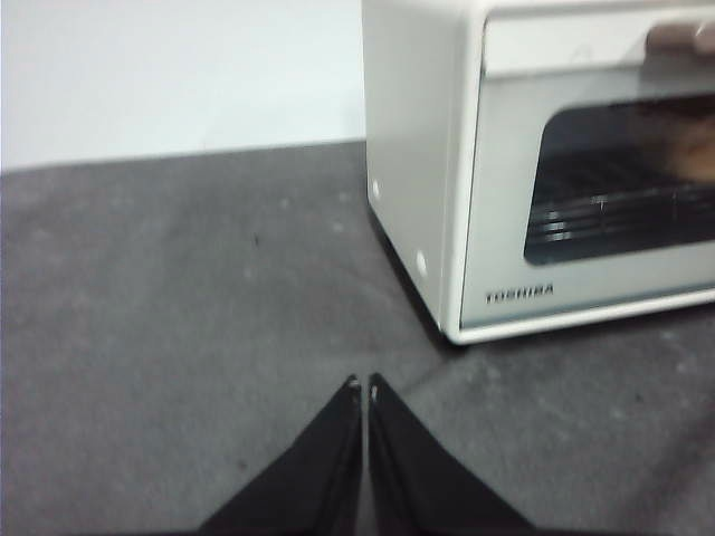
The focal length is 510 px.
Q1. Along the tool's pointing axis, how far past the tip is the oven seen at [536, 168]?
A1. The oven seen at [536, 168] is 131 millimetres ahead.

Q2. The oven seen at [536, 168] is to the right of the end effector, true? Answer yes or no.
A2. Yes.

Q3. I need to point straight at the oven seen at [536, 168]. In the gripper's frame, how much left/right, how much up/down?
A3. It's 82 millimetres to the right and 32 millimetres up.

